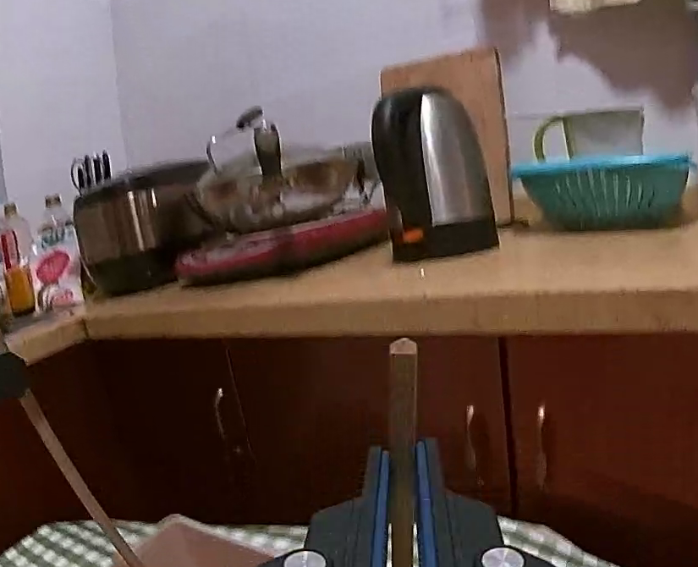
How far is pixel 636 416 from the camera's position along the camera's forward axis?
1.362 ft

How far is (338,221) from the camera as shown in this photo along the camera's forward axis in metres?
0.837

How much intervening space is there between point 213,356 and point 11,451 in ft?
1.355

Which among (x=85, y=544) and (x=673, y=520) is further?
(x=85, y=544)

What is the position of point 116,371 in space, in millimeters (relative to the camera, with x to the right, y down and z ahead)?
(-407, 144, 831)

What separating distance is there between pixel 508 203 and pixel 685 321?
582mm

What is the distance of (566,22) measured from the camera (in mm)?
842

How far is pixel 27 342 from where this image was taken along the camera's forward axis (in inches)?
29.09

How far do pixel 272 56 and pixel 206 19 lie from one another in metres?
0.283

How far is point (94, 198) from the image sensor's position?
0.917 m

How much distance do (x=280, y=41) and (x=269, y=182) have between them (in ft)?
1.992

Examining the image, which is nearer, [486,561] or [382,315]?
[486,561]

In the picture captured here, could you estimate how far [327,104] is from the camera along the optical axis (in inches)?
45.11

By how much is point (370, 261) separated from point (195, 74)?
0.933 m

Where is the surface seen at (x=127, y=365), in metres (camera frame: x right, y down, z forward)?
(-0.373, 0.128, 0.806)

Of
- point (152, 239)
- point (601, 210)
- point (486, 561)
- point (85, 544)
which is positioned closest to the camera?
point (486, 561)

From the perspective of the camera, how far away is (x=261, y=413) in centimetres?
66.3

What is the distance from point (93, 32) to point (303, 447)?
1540 mm

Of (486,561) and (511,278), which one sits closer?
(486,561)

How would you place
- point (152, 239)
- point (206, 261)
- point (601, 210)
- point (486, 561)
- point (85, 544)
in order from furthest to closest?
point (152, 239) > point (206, 261) > point (601, 210) > point (85, 544) > point (486, 561)

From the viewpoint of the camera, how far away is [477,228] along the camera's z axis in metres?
0.659

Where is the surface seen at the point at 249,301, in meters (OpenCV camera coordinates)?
(-0.124, 0.021, 0.637)

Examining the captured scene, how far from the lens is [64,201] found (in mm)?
1195
